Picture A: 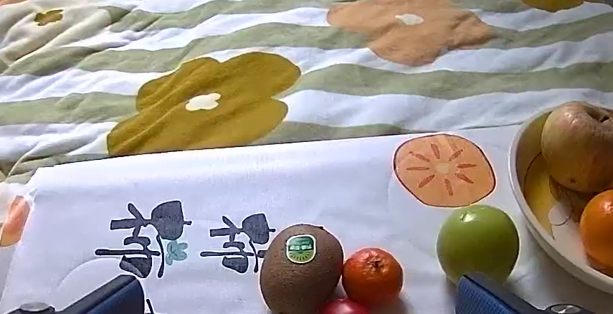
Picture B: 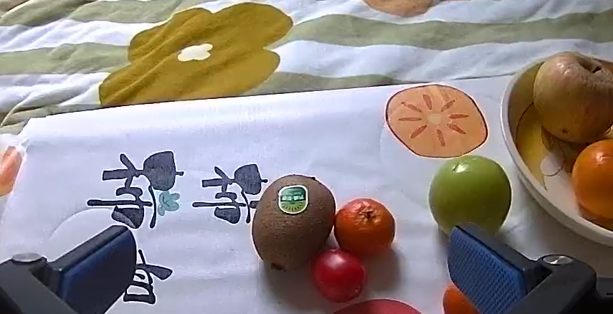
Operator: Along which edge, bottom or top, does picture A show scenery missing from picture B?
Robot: top
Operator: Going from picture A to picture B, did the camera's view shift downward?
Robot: yes
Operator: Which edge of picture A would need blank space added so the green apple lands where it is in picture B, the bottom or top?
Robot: bottom
